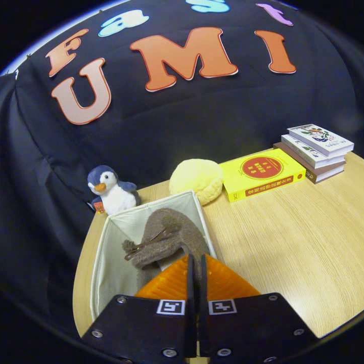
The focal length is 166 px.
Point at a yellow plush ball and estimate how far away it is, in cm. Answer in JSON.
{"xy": [197, 180], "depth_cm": 43.4}
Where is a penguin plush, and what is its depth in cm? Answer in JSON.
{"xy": [111, 190], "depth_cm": 49.2}
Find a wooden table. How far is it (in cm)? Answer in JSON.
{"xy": [314, 243], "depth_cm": 27.8}
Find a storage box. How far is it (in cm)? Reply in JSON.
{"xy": [107, 252], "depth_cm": 24.5}
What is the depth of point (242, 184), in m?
0.468
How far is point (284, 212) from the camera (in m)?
0.387
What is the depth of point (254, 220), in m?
0.398
